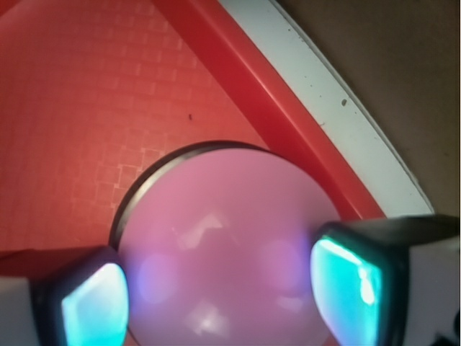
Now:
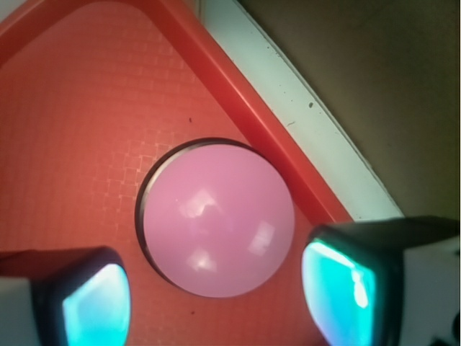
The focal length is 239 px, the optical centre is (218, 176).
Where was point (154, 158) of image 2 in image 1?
[139, 169]
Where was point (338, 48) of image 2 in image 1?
[389, 27]
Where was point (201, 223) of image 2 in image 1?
[211, 275]
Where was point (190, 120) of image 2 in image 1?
[190, 116]
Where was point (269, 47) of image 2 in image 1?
[290, 29]
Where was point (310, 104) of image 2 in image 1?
[343, 102]
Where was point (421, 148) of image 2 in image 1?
out of view
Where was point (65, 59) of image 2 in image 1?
[26, 36]
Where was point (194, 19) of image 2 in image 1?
out of view
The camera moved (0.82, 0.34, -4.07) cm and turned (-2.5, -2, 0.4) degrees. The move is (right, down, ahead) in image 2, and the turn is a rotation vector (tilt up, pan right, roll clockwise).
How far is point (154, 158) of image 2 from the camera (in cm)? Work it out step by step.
Same point in image 1: (139, 169)
Lens distortion: small
Without the rotation = (139, 169) rotated by (2.5, 2, -0.4) degrees = (148, 159)
Shift in x = 148 − 154 = -6 px, too small to triangulate
Depth by eye ≈ 14.5 cm
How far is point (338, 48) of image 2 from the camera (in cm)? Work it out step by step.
Same point in image 1: (389, 27)
Lens distortion: too large to triangulate
Depth by eye ≈ 12.7 cm
